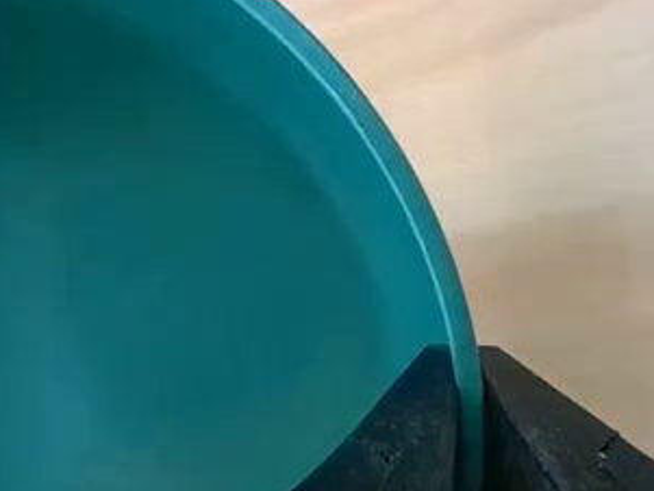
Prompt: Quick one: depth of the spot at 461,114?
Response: Roughly 20.7 cm from the viewpoint.

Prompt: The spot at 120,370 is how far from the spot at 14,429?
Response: 2.5 cm

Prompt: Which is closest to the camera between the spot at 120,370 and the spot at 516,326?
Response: The spot at 120,370 sits closer.

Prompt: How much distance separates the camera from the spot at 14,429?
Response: Roughly 14.8 cm.

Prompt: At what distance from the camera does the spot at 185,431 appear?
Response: I'd estimate 14.3 cm.

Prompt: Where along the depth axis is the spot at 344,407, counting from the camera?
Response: Roughly 12.7 cm from the viewpoint.

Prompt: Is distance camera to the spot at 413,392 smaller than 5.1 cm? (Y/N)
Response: N

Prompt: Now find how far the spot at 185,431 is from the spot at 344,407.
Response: About 3.5 cm apart.

